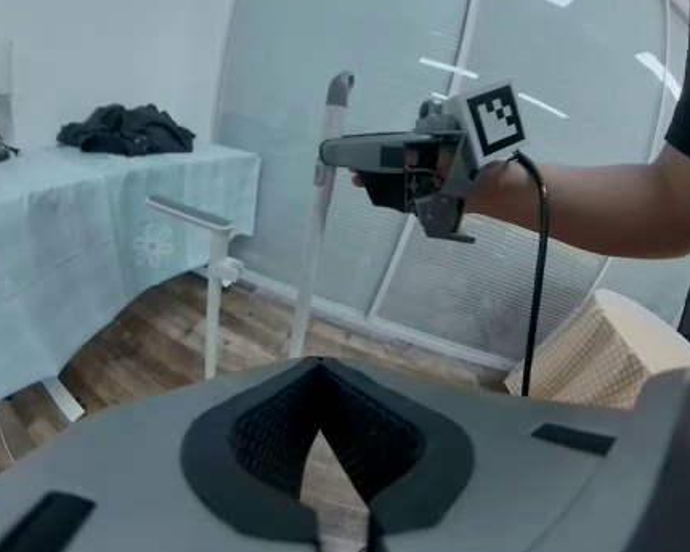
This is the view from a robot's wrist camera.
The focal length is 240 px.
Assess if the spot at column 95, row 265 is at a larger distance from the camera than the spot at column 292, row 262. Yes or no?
no
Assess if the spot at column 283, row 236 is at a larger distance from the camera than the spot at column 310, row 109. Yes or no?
yes
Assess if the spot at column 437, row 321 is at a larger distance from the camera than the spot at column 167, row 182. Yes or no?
yes
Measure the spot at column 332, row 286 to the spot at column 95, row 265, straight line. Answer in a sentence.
The direct distance between the spot at column 332, row 286 and the spot at column 95, row 265 works out to 1.06 meters.
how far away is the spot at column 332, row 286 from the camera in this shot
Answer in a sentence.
The spot at column 332, row 286 lies at roughly 1.33 meters from the camera.
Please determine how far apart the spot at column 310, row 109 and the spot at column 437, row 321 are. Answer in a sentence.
The segment joining the spot at column 310, row 109 and the spot at column 437, row 321 has a length of 1.25 meters.
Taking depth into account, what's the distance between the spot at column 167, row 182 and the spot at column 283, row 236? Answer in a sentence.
In the real scene, the spot at column 167, row 182 and the spot at column 283, row 236 are separated by 0.69 meters, point to point.
